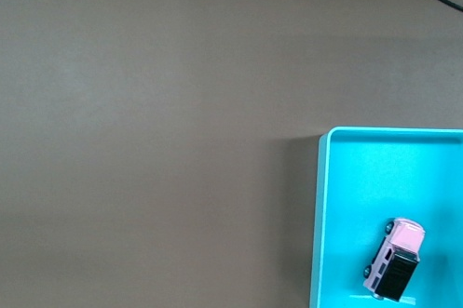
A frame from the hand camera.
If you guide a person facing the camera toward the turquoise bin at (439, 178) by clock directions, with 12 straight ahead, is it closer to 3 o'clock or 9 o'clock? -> 9 o'clock.
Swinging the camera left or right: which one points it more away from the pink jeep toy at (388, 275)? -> Left.
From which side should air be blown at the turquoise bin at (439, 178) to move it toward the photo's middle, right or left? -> Right.
